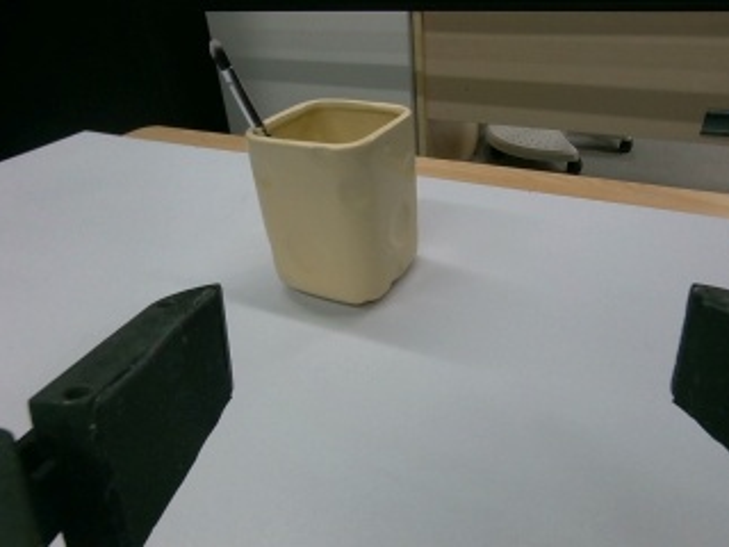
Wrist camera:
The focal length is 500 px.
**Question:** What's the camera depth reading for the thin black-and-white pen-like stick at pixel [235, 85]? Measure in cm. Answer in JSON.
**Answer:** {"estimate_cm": 27.9}

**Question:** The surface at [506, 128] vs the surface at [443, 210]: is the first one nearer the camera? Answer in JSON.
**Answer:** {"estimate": false}

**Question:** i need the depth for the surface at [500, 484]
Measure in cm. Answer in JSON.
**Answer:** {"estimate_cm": 20.8}

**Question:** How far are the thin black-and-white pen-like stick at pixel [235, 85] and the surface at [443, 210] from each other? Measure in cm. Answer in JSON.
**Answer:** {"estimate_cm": 20.4}

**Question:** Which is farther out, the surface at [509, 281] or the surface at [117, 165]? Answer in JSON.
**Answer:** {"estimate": "surface at [117, 165]"}

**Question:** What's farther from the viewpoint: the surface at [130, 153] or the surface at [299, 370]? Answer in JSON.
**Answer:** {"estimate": "surface at [130, 153]"}

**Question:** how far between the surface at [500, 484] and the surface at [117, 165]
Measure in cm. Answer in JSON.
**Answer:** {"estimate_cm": 55.2}

